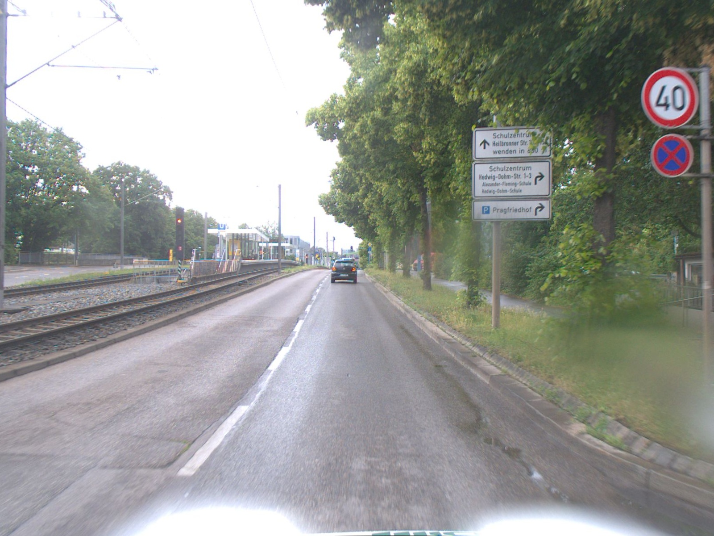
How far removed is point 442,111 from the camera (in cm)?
2028

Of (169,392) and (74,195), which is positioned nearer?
(169,392)

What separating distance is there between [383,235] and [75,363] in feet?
177

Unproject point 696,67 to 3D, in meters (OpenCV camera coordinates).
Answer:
(3.60, -2.03, 7.48)

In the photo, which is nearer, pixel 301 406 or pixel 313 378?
pixel 301 406

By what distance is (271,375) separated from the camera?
34.9 feet

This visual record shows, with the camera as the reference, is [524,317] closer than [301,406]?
No

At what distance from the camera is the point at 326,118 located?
97.4 feet

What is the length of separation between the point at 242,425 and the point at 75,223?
7559 centimetres

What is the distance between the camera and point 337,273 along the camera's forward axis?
45.4 metres

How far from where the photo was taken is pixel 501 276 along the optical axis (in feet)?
114

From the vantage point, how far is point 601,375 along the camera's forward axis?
8.44 m

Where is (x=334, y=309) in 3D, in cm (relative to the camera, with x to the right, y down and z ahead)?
(-75, 130, 2384)

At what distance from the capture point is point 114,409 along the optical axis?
309 inches

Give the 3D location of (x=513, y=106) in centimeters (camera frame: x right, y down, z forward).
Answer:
(261, -258, 1192)

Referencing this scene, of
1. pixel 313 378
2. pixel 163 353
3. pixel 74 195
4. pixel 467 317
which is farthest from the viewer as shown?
pixel 74 195

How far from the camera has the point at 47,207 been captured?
241ft

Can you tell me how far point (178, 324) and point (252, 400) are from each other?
384 inches

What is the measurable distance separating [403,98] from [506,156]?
17.5 feet

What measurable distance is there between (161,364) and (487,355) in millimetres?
5263

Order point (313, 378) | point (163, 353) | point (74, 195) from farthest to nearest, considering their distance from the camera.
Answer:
point (74, 195), point (163, 353), point (313, 378)

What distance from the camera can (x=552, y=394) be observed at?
8.15 m

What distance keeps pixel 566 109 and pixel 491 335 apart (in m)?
4.30
